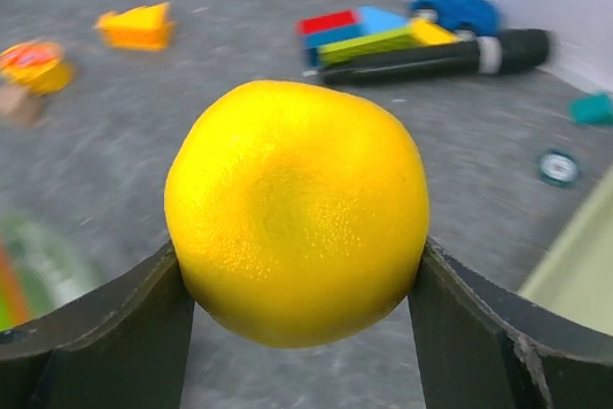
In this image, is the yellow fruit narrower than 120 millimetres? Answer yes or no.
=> yes
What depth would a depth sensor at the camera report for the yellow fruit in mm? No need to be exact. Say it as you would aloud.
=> one hundred thirteen millimetres
